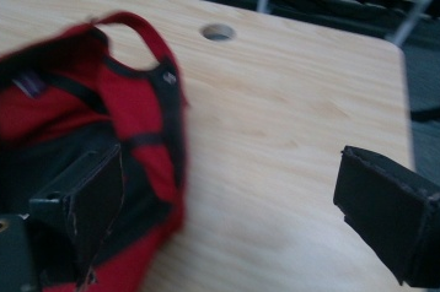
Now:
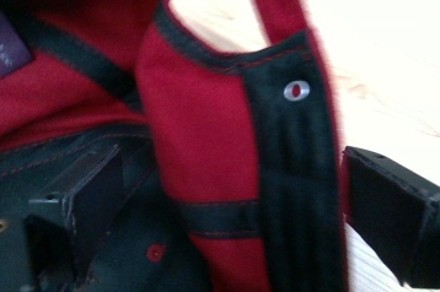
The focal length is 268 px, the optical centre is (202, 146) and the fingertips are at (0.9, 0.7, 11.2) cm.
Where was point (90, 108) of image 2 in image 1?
[79, 114]
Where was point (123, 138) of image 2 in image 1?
[100, 126]
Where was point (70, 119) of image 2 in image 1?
[69, 121]
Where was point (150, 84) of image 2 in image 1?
[106, 91]
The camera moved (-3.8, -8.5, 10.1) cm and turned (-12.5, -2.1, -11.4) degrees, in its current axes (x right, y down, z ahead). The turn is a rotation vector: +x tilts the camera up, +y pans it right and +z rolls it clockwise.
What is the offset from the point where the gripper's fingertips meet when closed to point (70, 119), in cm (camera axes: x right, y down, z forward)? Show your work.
Same point in image 1: (69, 121)
Lens distortion: small
Corrected for the turn = (69, 121) rotated by (12.5, 2.1, 11.4) degrees = (88, 35)
Parallax in y = 35 − 119 = -84 px
Pixels from centre = 35 − 146 = -111 px
Depth = (focal length × move down − pixels from centre × move ahead) / parallax = (268 × (-8.5) − (-111) × 10.1) / (-84) = (-2278 − (-1121.1)) / (-84) = -1156.9 / (-84) = 13.8 cm
Right of the camera = (x − centre x) × depth / focal length = (70 − 202) × 13.8 / 268 = -6.8 cm
Down from the camera = (y − centre y) × depth / focal length = (119 − 146) × 13.8 / 268 = -1.4 cm
From the fingertips = (right, down, depth) − fingertips = (-6.8, -1.4, 13.8) − (0.9, 0.7, 11.2) = (-7.7, -2.1, 2.6) cm
Would closing now pinch that exact spot? no
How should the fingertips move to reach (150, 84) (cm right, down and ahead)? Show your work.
Same point in image 1: (106, 91)
Lens distortion: small
Corrected for the turn = (106, 91) rotated by (12.5, 2.1, 11.4) degrees = (129, 9)
Parallax in y = 9 − 84 = -75 px
Pixels from centre = 9 − 146 = -137 px
Depth = (focal length × move down − pixels from centre × move ahead) / parallax = (268 × (-8.5) − (-137) × 10.1) / (-75) = (-2278 − (-1383.7)) / (-75) = -894.3 / (-75) = 11.9 cm
Right of the camera = (x − centre x) × depth / focal length = (150 − 202) × 11.9 / 268 = -2.3 cm
Down from the camera = (y − centre y) × depth / focal length = (84 − 146) × 11.9 / 268 = -2.8 cm
From the fingertips = (right, down, depth) − fingertips = (-2.3, -2.8, 11.9) − (0.9, 0.7, 11.2) = (-3.2, -3.5, 0.7) cm
Would closing now pinch that exact spot? no
